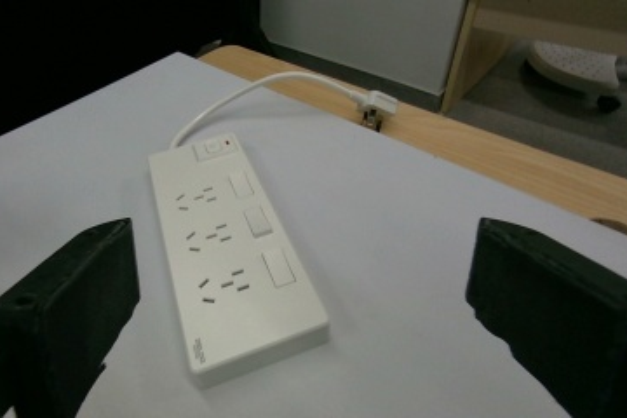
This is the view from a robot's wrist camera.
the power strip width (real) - 8.3 centimeters
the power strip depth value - 23.2 centimeters
